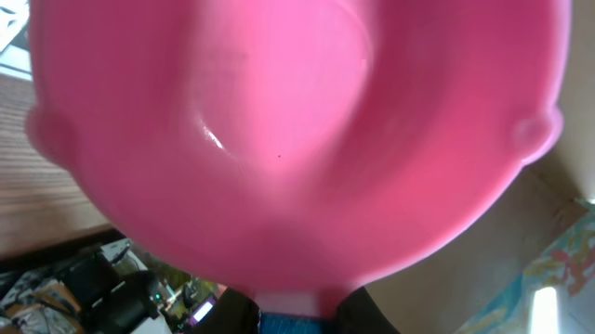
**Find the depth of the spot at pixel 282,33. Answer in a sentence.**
The spot at pixel 282,33 appears at a camera distance of 93 mm.

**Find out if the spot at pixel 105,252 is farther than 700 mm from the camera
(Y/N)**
N.

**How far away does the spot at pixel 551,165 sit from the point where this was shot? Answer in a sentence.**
From the viewpoint of this photo, the spot at pixel 551,165 is 757 mm away.

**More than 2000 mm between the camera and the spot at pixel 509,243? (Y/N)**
N.

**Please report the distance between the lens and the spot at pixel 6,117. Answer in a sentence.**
From the viewpoint of this photo, the spot at pixel 6,117 is 235 mm away.

